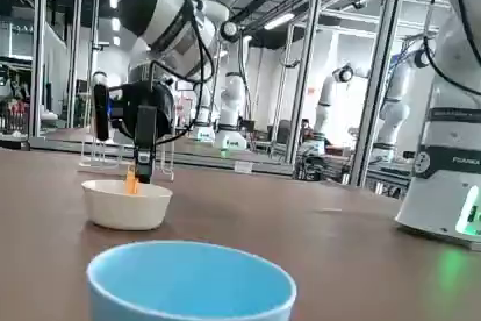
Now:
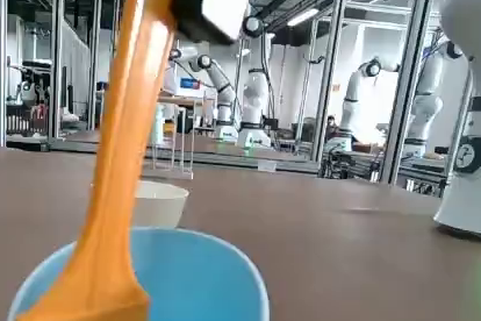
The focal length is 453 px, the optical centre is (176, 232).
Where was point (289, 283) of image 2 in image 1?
hidden
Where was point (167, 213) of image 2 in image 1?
[153, 211]
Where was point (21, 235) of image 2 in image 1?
[19, 230]
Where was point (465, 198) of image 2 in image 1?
[422, 201]
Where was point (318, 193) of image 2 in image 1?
[292, 194]
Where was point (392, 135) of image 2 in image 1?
[361, 140]
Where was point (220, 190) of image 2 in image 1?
[199, 190]
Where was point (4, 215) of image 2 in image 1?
[0, 211]
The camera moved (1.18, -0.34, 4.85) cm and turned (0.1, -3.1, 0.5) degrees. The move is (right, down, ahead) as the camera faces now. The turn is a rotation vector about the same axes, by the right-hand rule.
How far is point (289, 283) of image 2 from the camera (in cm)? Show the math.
Match in image 1: hidden, so can't triangulate
Depth by eye ≈ 40.5 cm
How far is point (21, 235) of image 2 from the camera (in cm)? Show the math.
Match in image 1: (19, 230)
Lens distortion: small
Without the rotation = (19, 230) rotated by (-0.1, 3.1, -0.5) degrees = (46, 232)
Shift in x = 46 - 21 = 25 px
Pixels from centre = 46 - 176 = -130 px
Depth = (focal length × move right - pixels from centre × move ahead) / shift = (453 × 1.18 - (-130) × 4.85) / 25 = (534.54 - (-630.5)) / 25 = 1165.04 / 25 = 46.6 cm
